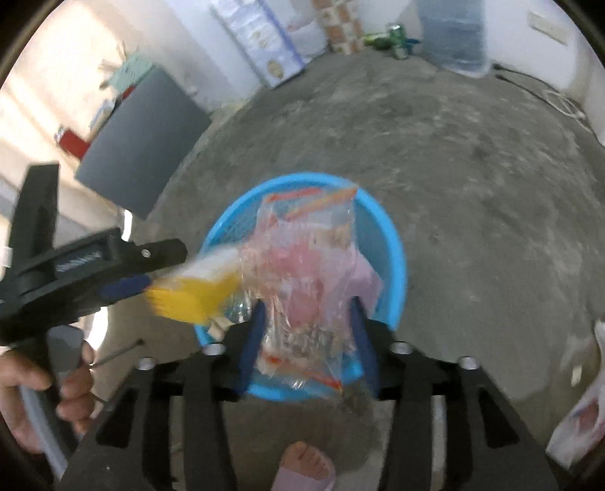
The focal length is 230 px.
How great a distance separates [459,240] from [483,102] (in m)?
0.530

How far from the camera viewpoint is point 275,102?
81.8cm

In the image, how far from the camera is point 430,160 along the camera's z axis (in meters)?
0.474

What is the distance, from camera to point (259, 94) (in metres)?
0.910

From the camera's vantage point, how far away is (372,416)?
327mm

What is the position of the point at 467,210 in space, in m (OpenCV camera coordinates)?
(0.323, -0.082, 0.400)

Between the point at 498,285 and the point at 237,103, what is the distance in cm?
121.4

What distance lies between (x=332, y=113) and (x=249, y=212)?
1.760ft

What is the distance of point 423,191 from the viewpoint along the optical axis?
0.452 metres

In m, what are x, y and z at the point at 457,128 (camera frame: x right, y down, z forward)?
(0.397, -0.332, 0.478)

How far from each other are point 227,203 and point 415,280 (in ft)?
1.811

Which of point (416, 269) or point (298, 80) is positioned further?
point (298, 80)

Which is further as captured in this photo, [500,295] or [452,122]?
[452,122]

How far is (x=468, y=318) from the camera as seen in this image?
33.1cm

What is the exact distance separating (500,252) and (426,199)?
19.5 cm

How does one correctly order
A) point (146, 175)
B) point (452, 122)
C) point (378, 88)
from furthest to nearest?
1. point (146, 175)
2. point (378, 88)
3. point (452, 122)

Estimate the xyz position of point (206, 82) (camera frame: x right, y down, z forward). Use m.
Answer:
(-0.494, -0.792, 0.805)

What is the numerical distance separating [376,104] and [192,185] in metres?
0.716

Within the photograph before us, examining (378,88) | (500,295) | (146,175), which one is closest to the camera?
(500,295)

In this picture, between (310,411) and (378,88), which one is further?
(378,88)

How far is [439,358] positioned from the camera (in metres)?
0.327

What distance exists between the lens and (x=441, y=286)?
37.2 centimetres

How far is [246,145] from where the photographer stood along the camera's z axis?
753 millimetres
